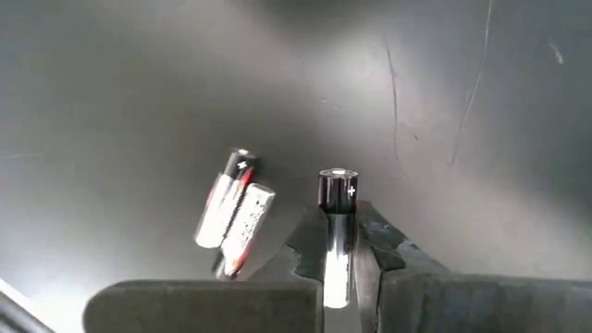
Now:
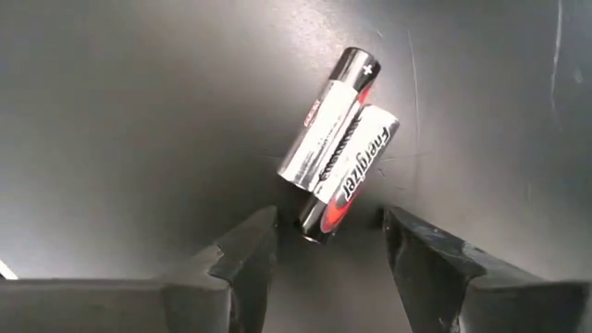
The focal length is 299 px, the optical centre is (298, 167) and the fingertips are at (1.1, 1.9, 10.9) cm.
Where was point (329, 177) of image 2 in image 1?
[226, 236]
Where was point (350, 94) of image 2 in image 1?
[230, 183]
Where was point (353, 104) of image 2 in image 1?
[237, 186]
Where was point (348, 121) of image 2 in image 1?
[237, 196]
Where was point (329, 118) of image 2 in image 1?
[217, 201]
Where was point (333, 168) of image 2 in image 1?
[228, 231]
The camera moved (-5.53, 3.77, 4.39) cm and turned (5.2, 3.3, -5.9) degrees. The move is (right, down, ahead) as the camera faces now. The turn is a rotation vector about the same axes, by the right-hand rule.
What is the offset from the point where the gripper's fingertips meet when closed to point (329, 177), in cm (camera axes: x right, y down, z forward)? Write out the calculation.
Same point in image 1: (226, 236)
Lens distortion: small
With the camera's turn undone = (226, 236) rotated by (-5.2, -3.3, 5.9) degrees = (197, 258)
Parallax in x = 197 - 329 = -132 px
Pixels from centre = 197 - 298 = -101 px
Depth = (focal length * move right - pixels from centre * move ahead) / parallax = (299 * (-5.53) - (-101) * 4.39) / (-132) = (-1653.47 - (-443.39)) / (-132) = -1210.08 / (-132) = 9.2 cm
Right of the camera = (x - centre x) * depth / focal length = (329 - 298) * 9.2 / 299 = 1.0 cm
Down from the camera = (y - centre y) * depth / focal length = (177 - 167) * 9.2 / 299 = 0.3 cm
From the fingertips = (right, down, depth) - fingertips = (1.0, 0.3, 9.2) - (1.1, 1.9, 10.9) = (-0.1, -1.6, -1.7) cm
Between the fingers? no
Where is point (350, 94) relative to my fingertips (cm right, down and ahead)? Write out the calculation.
Same point in image 1: (230, 183)
Lens distortion: small
With the camera's turn undone = (230, 183) rotated by (-5.2, -3.3, 5.9) degrees = (208, 203)
Parallax in x = 208 - 350 = -142 px
Pixels from centre = 208 - 298 = -90 px
Depth = (focal length * move right - pixels from centre * move ahead) / parallax = (299 * (-5.53) - (-90) * 4.39) / (-142) = (-1653.47 - (-395.1)) / (-142) = -1258.37 / (-142) = 8.9 cm
Right of the camera = (x - centre x) * depth / focal length = (350 - 298) * 8.9 / 299 = 1.5 cm
Down from the camera = (y - centre y) * depth / focal length = (94 - 167) * 8.9 / 299 = -2.2 cm
From the fingertips = (right, down, depth) - fingertips = (1.5, -2.2, 8.9) - (1.1, 1.9, 10.9) = (0.4, -4.1, -2.0) cm
Between the fingers? no
